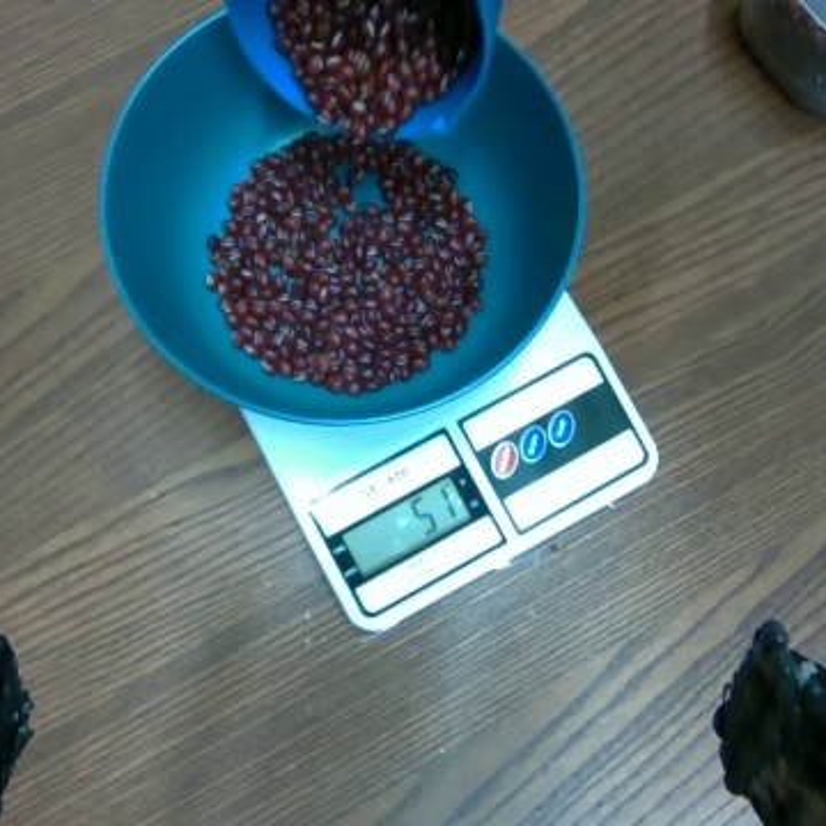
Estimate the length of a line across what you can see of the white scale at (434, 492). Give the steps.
Physical span ≈ 15.2 cm
Opposite edges: (302, 526), (612, 366)
Span in the image = sqrt((612 - 302)^2 + (526 - 366)^2) = 349 px
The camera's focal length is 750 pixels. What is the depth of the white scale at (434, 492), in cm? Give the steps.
Depth = focal length * physical span / span in the image = 750 * 15.2 / 349 = 32.7 cm
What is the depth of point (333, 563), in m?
0.313
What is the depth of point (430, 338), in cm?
30.8
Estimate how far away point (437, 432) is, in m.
0.321
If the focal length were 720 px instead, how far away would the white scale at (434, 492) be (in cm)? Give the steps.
Depth = focal length * physical span / span in the image = 720 * 15.2 / 349 = 31.4 cm
